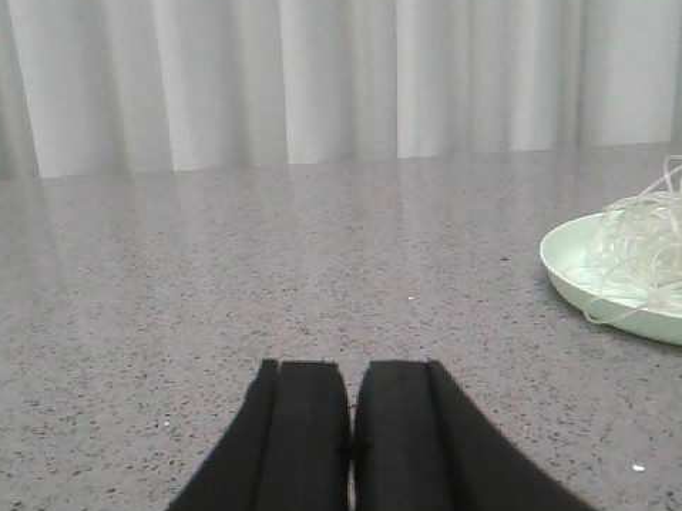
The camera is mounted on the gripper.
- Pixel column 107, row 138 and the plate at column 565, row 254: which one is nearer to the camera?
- The plate at column 565, row 254 is in front.
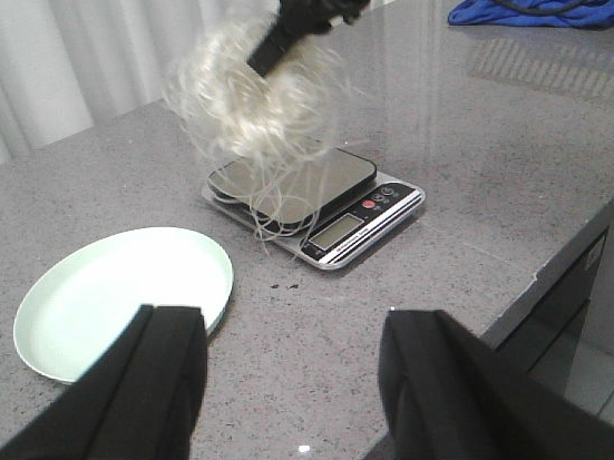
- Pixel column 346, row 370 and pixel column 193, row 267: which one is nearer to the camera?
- Pixel column 346, row 370 is in front.
